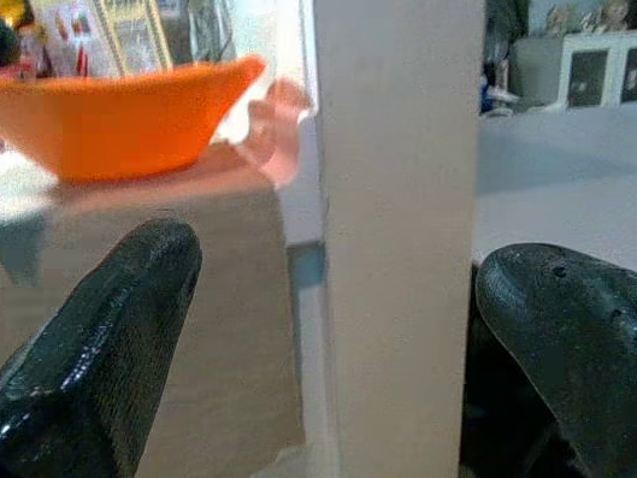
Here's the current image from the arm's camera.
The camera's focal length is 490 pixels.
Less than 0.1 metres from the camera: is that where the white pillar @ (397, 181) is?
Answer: no
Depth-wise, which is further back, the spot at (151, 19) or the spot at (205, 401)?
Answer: the spot at (151, 19)
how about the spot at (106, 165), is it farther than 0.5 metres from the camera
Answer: no
